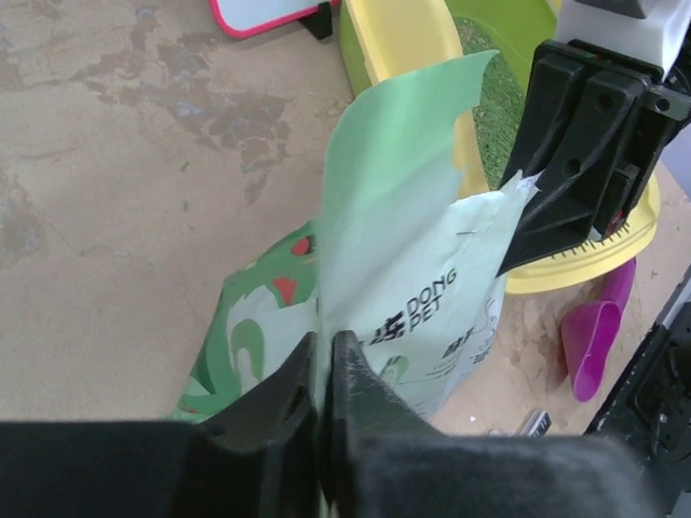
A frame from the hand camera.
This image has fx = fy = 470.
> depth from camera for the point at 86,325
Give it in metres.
Approx. 0.315 m.
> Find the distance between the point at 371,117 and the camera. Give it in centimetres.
Approx. 12.3 cm.
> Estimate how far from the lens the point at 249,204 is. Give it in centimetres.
Approx. 39.1 cm.
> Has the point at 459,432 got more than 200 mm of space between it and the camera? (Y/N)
Y.
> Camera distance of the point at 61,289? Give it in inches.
Approx. 12.4 in.
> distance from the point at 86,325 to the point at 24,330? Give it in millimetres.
Approx. 35 mm.
